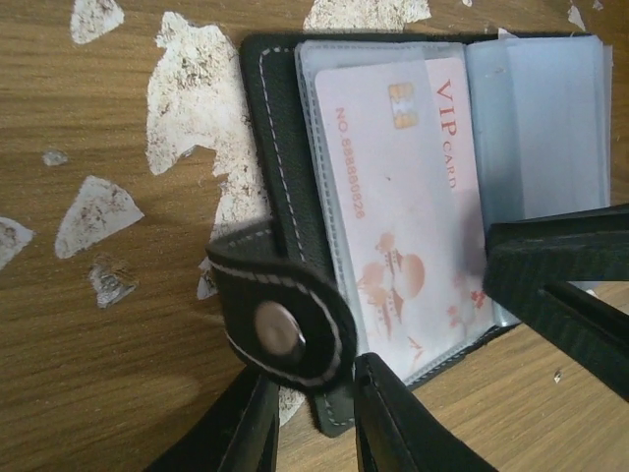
[request] To stretch a string straight from the camera to one object, which needs the shorter string, the white VIP card at (400, 216) or the round metal stud at (278, 331)?
[reply] The round metal stud
[request] Suppose the white VIP card at (400, 216) stays put and the round metal stud at (278, 331) gets nudged toward it. Seen from the camera, does the round metal stud at (278, 331) slide left or right?
[reply] Right
[request] In a left-right mirrored copy of the photo, which side of the white VIP card at (400, 216) is the round metal stud at (278, 331) on, right or left?
[reply] Right
